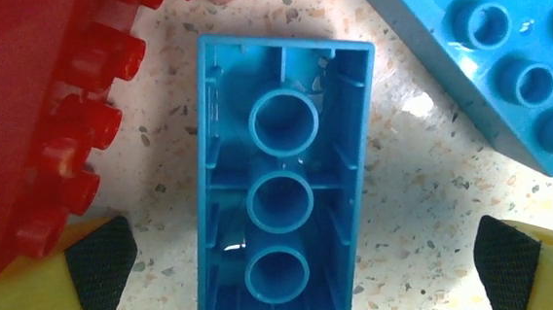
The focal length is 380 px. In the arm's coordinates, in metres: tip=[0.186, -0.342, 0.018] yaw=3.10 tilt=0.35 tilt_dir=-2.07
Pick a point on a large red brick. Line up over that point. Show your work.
Large red brick: at (45, 42)
Spot straight below the gripper: (303, 238)
Gap right in the picture ≈ -0.043 m
Gap up in the picture ≈ 0.048 m
Picture right, in the arm's axes = (cos(yaw), sin(yaw)) = (cos(3.10), sin(3.10)) = (-0.999, 0.042)
Picture up, in the arm's axes = (-sin(yaw), cos(yaw)) = (-0.042, -0.999)
Move = gap right × picture right + gap up × picture up = -0.043 × (-0.999, 0.042) + 0.048 × (-0.042, -0.999) = (0.041, -0.050) m
Target = tip + move = (0.186, -0.342) + (0.041, -0.050) = (0.227, -0.392) m
Distance to move = √(0.041² + (-0.050)²) = 0.065 m
Lined up before moving (within 0.02 m)? 0.065 ≥ 0.02, so no
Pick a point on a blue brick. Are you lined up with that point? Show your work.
Blue brick: at (283, 189)
Spot straight below the gripper: (303, 238)
Gap right in the picture ≈ -0.005 m
Gap up in the picture ≈ 0.016 m
Picture right, in the arm's axes = (cos(yaw), sin(yaw)) = (cos(3.10), sin(3.10)) = (-0.999, 0.042)
Picture up, in the arm's axes = (-sin(yaw), cos(yaw)) = (-0.042, -0.999)
Move = gap right × picture right + gap up × picture up = -0.005 × (-0.999, 0.042) + 0.016 × (-0.042, -0.999) = (0.004, -0.016) m
Target = tip + move = (0.186, -0.342) + (0.004, -0.016) = (0.190, -0.358) m
Distance to move = √(0.004² + (-0.016)²) = 0.016 m
Lined up (within 0.02 m)? 0.016 < 0.02, so yes
